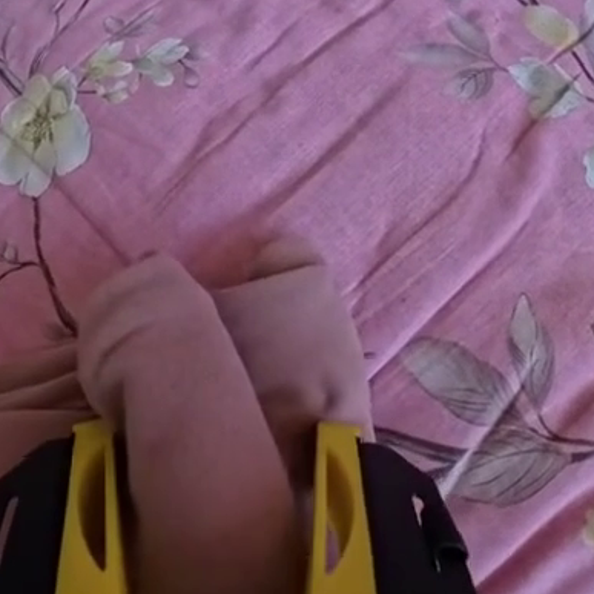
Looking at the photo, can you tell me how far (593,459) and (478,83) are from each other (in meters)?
0.159

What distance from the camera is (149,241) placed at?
17.6 cm

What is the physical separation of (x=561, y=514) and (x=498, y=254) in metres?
0.097

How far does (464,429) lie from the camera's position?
14.4 centimetres

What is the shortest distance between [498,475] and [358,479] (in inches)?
3.09

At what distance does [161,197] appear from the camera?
181 millimetres

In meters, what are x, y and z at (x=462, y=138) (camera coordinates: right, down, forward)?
(0.069, -0.068, 0.175)

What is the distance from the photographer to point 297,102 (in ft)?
0.612

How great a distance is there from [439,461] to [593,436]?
0.198 ft

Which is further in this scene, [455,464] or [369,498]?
[455,464]

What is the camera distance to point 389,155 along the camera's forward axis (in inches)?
6.93

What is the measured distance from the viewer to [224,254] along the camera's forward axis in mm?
171

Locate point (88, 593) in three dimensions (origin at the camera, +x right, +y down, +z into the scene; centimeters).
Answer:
(-3.4, 4.8, 5.4)

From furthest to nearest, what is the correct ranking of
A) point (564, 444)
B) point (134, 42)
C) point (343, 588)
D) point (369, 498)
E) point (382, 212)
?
1. point (134, 42)
2. point (382, 212)
3. point (564, 444)
4. point (369, 498)
5. point (343, 588)

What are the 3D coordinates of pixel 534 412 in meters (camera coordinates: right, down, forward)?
(0.087, 0.035, 0.142)

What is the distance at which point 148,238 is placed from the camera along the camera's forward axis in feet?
0.580

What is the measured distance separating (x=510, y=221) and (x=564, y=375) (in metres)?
0.061

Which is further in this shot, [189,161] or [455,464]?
[189,161]

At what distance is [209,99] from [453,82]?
0.353ft

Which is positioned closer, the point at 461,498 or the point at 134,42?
the point at 461,498

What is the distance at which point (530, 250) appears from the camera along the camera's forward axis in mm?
160

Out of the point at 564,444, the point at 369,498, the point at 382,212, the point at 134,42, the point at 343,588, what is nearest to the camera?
the point at 343,588

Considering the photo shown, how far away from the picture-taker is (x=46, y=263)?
18.3 centimetres
